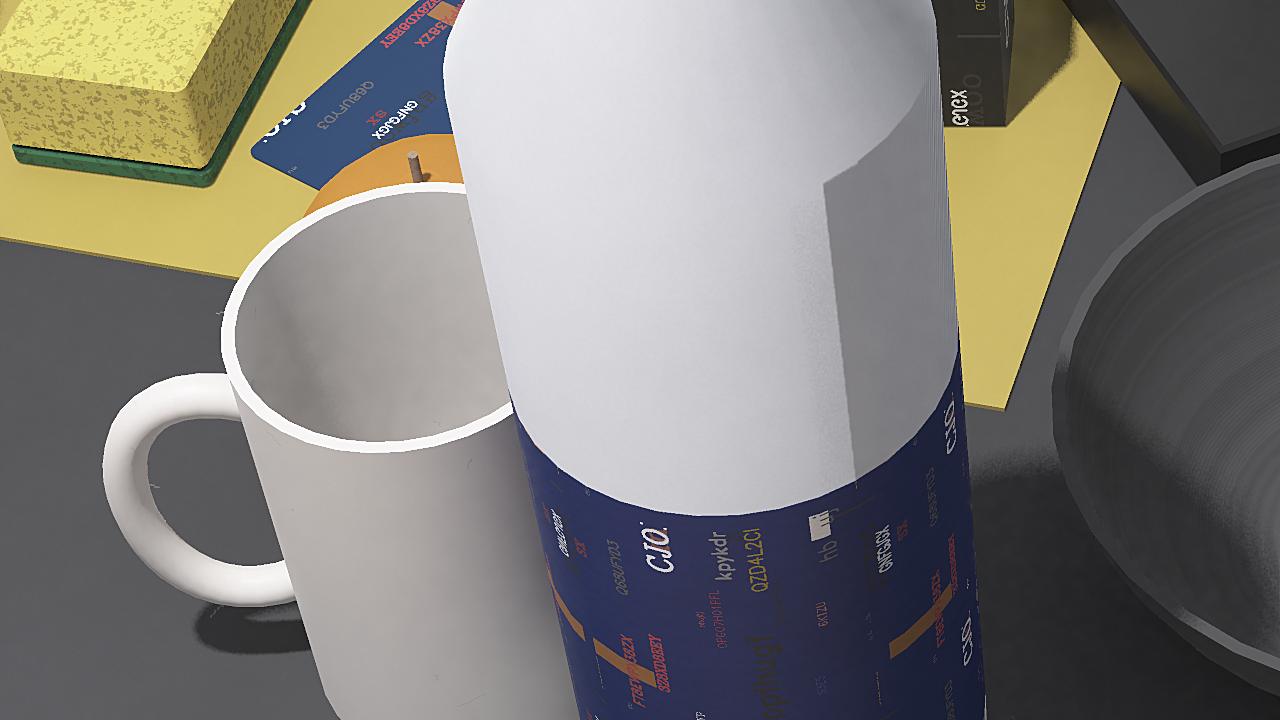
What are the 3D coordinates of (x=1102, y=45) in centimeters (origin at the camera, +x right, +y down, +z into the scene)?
(12.6, -8.5, 92.4)

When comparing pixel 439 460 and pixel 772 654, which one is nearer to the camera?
pixel 772 654

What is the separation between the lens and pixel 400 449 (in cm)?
70.9

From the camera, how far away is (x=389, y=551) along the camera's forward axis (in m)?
0.73

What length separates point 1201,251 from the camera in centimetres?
82.0

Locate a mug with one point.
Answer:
(372, 521)

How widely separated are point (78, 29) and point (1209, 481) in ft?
1.09

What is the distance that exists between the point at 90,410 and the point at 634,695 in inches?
9.89

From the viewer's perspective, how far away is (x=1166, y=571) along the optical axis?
2.560 feet

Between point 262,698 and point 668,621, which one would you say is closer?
point 668,621

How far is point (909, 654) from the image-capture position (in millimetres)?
678

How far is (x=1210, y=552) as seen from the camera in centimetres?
79.8

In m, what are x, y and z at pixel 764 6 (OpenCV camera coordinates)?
(0.021, -0.059, 0.565)

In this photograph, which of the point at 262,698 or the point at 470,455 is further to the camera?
the point at 262,698

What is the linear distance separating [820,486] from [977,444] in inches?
8.56

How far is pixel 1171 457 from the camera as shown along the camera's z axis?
0.81 meters

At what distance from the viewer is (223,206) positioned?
0.93m

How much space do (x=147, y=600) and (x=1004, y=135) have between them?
260mm
